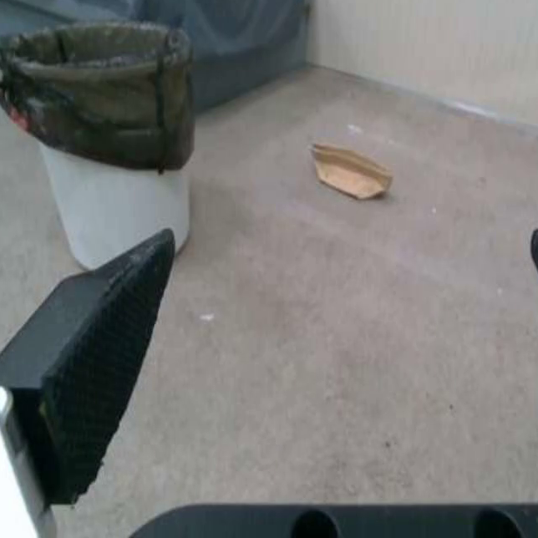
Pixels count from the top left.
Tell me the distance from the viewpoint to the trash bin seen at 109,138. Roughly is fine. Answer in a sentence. That's 53 centimetres.
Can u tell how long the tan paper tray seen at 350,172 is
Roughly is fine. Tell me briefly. Roughly 19 centimetres at its longest.
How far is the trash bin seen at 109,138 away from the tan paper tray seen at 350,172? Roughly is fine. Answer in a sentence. My estimate is 53 centimetres.
